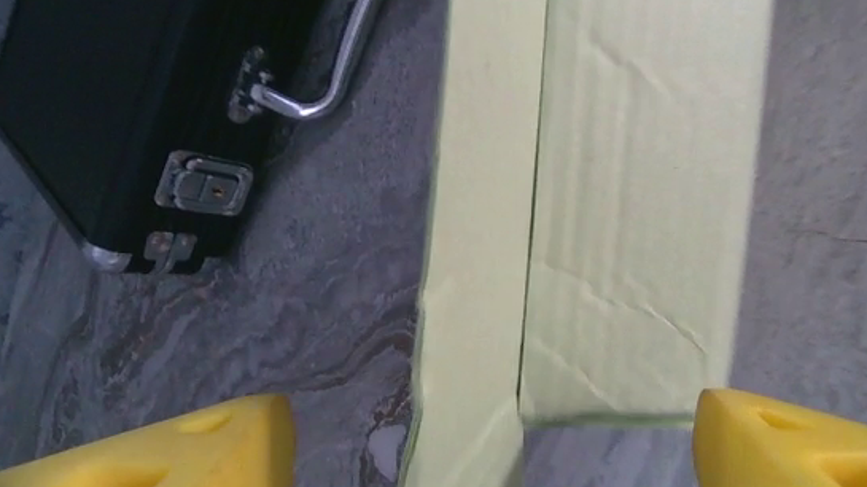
From the end effector fingertips to the metal handle @ <369, 5> it is 8.5 in.
From the end effector fingertips to the paper box @ <649, 115> it is 2.1 in.
